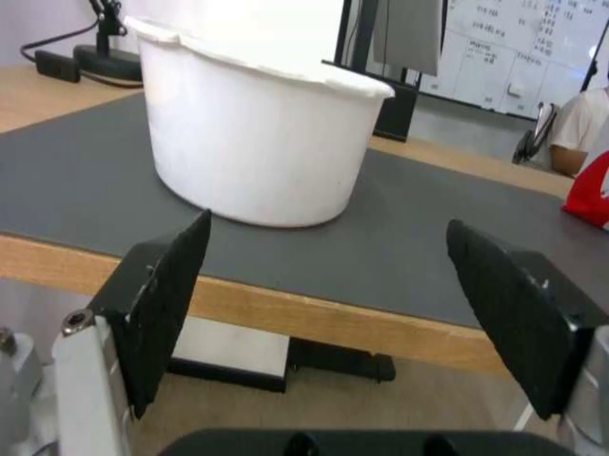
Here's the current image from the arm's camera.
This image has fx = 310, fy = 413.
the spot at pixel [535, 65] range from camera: 267.0 cm
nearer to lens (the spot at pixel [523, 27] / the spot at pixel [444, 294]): The spot at pixel [444, 294]
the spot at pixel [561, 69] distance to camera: 267.6 cm
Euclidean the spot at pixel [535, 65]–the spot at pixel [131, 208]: 342.0 cm
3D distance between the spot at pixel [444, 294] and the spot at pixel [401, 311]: 5.1 cm
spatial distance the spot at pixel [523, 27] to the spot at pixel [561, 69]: 49.7 cm
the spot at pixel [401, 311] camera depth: 21.5 cm
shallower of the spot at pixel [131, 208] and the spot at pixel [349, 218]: The spot at pixel [131, 208]
